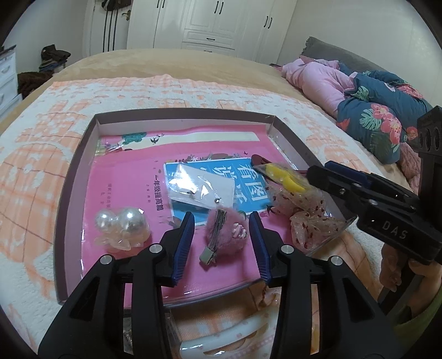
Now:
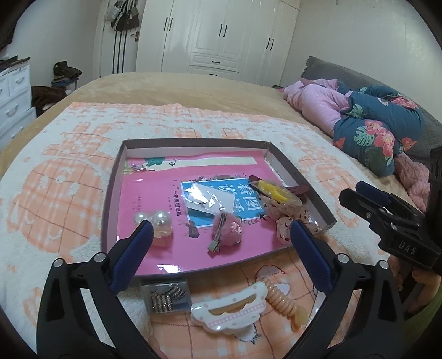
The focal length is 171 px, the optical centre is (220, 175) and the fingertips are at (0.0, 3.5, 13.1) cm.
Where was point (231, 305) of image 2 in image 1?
[234, 343]
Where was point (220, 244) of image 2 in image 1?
[216, 254]
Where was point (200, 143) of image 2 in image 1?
[191, 114]
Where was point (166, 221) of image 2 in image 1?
[138, 224]
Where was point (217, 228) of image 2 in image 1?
[213, 231]
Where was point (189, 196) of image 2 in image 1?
[174, 184]
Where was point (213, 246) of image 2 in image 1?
[207, 256]
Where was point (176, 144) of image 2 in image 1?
[161, 116]
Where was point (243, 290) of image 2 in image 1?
[250, 320]
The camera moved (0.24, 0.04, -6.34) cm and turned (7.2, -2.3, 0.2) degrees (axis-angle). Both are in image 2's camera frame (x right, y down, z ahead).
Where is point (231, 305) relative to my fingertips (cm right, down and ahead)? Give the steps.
Match in image 1: (234, 343)
Lens distortion: too large to triangulate
Depth by eye ≈ 11.8 cm
Right of the camera ≈ 1.0 cm
Down from the camera ≈ 11.4 cm
Offset = (right, down, depth) - fingertips = (1.0, 11.4, 11.8) - (0.0, 3.5, 13.1) = (1.0, 7.9, -1.3) cm
Between the fingers? no
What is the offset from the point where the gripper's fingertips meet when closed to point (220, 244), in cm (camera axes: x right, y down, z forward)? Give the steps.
Match in image 1: (216, 254)
Lens distortion: small
Without the rotation = (216, 254) rotated by (-7.2, 2.3, -0.2) degrees = (223, 282)
Disparity in y = 282 - 244 = 38 px
Pixels from centre = 282 - 175 = 107 px
Depth = (focal length * move down - pixels from centre * move ahead) / disparity = (171 * 0.04 - 107 * (-6.34)) / 38 = (6.84 - (-678.38)) / 38 = 685.22 / 38 = 18.0 cm
Right of the camera ≈ -0.1 cm
Down from the camera ≈ 7.7 cm
Offset = (right, down, depth) - fingertips = (-0.1, 7.7, 18.0) - (0.0, 3.5, 13.1) = (-0.1, 4.2, 4.9) cm
Between the fingers? no
